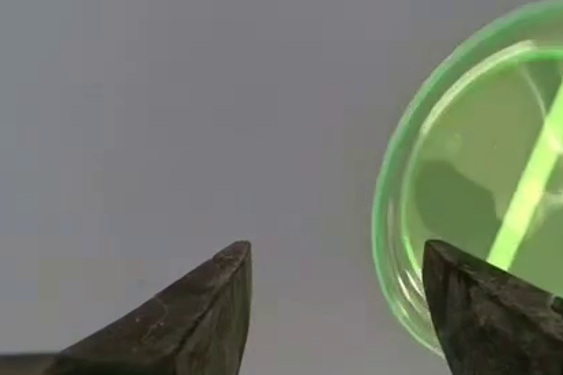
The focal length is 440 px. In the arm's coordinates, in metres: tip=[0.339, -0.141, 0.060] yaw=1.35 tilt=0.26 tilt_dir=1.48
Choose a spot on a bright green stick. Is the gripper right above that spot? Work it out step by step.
Bright green stick: pixel (537, 165)
Going straight down, the gripper lands at: (292, 184)
Gap right in the image ≈ 0.102 m
Gap up in the image ≈ 0.001 m
Image right, in the arm's axes = (cos(yaw), sin(yaw)) = (cos(1.35), sin(1.35)) = (0.219, 0.976)
Image up, in the arm's axes = (-sin(yaw), cos(yaw)) = (-0.976, 0.219)
Move = gap right * image right + gap up * image up = 0.102 * (0.219, 0.976) + 0.001 * (-0.976, 0.219) = (0.021, 0.100) m
New position = tip + move = (0.339, -0.141) + (0.021, 0.100) = (0.360, -0.041) m
Length of the move = sqrt(0.021^2 + 0.100^2) = 0.102 m
Lined up (within 0.02 m)? 0.102 >= 0.02, so no
